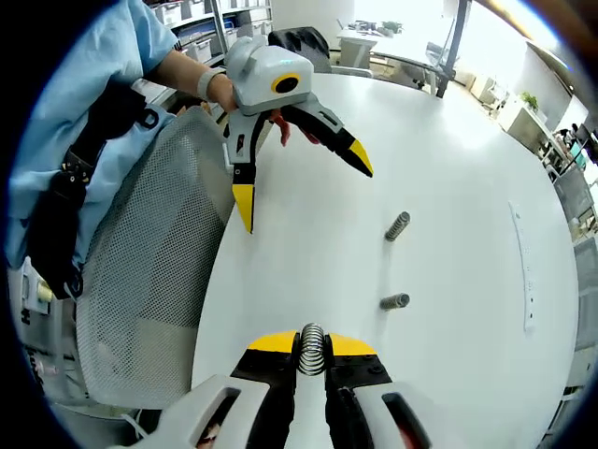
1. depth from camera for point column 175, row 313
The distance from the camera to point column 175, row 313 is 22.4 centimeters.
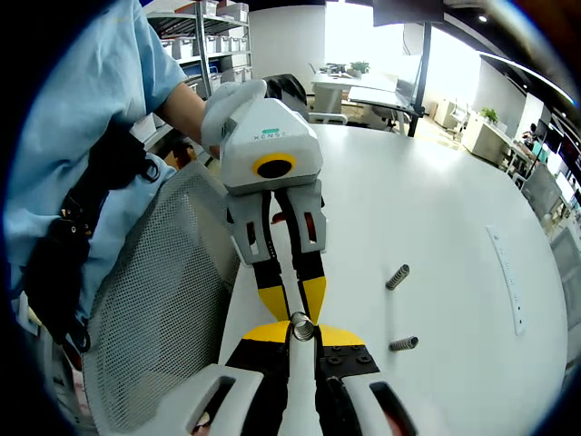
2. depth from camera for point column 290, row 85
The distance from the camera to point column 290, row 85 is 104.9 centimeters.
